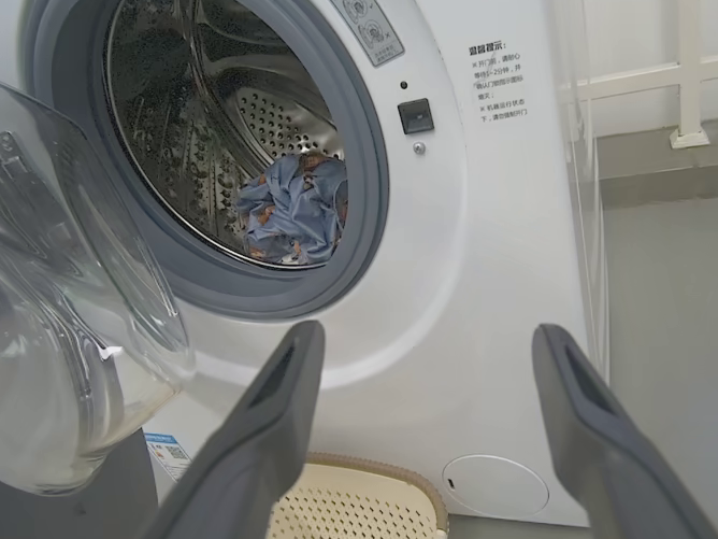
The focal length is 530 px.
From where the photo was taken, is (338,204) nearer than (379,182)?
No

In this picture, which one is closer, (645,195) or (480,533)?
(480,533)

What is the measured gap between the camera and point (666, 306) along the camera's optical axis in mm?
737

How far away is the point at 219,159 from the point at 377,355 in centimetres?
40.4

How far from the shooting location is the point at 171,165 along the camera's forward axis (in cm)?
65.8

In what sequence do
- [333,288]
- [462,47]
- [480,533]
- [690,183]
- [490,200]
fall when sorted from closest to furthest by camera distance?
[462,47]
[490,200]
[333,288]
[480,533]
[690,183]

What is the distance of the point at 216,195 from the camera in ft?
2.312

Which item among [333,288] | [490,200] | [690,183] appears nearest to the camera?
[490,200]

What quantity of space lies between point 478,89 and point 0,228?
252 millimetres

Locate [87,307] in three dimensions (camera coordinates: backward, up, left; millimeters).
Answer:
(-279, -19, 136)

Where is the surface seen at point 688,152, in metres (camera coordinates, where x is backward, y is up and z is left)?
(-0.932, 0.224, -0.632)

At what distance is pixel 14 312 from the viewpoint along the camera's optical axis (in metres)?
0.245

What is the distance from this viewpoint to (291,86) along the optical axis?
2.207ft

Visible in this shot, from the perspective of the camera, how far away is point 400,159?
36.4 centimetres

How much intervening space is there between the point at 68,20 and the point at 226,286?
0.255 metres

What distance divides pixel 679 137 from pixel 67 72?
0.993 meters

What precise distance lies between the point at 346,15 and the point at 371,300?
0.732 ft

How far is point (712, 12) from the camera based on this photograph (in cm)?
84.7

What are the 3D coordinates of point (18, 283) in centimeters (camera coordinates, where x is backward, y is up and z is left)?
(-24.7, -0.6, 15.0)

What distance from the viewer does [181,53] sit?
662 mm

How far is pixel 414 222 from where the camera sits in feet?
1.273

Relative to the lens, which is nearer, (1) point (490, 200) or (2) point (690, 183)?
(1) point (490, 200)

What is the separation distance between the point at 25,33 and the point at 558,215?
424mm
